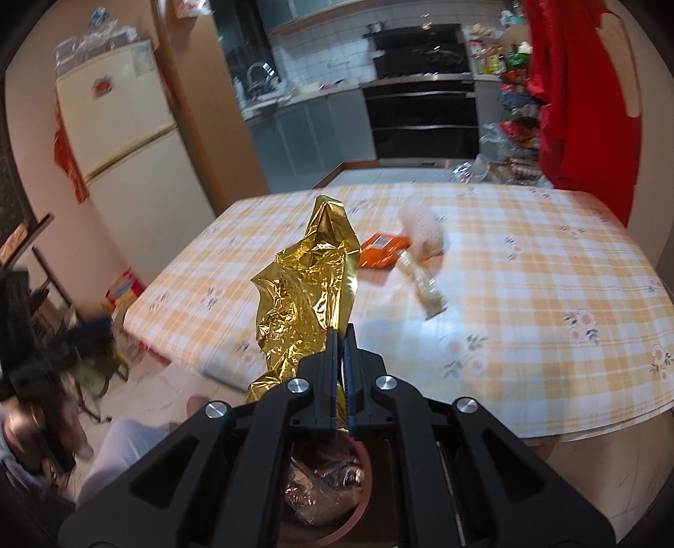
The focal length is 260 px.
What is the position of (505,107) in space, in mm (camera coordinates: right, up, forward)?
(953, 923, 1028)

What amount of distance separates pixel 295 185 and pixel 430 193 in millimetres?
1312

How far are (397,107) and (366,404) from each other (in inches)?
84.57

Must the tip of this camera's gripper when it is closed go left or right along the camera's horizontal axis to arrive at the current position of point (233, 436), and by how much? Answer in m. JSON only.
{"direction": "left", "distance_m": 0.032}

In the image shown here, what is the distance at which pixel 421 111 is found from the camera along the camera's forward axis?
1654 mm

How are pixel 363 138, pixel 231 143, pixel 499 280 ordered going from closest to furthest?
pixel 499 280 → pixel 231 143 → pixel 363 138

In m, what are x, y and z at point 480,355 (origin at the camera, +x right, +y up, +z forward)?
(0.166, -0.099, 0.257)

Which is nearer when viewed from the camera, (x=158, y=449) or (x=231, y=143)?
(x=158, y=449)

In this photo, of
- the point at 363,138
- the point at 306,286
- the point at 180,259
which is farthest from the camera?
the point at 363,138

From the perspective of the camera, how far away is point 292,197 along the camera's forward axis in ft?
2.455

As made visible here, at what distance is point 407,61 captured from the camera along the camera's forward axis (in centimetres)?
168.6

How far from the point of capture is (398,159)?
203.6 cm

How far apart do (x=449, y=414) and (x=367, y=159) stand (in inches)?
92.29

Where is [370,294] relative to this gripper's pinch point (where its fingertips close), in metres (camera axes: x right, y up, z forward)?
(0.046, 0.001, 0.249)

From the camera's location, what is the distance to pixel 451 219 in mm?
474

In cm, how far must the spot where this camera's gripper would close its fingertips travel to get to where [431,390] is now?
17.8

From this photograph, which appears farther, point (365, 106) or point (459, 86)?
point (365, 106)

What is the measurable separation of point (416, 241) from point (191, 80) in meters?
1.171

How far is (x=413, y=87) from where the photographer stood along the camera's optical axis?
1.539 meters

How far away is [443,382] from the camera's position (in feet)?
0.811

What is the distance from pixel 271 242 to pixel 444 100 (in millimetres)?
1787

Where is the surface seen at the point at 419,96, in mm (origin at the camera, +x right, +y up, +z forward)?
(618, 1309, 1568)

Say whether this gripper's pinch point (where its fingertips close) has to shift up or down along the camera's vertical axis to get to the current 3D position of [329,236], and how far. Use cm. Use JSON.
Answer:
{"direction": "up", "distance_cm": 5.7}

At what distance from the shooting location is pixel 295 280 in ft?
0.510

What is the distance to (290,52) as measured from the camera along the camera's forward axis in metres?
2.059

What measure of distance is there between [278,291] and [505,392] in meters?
0.252

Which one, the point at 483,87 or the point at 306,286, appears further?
the point at 483,87
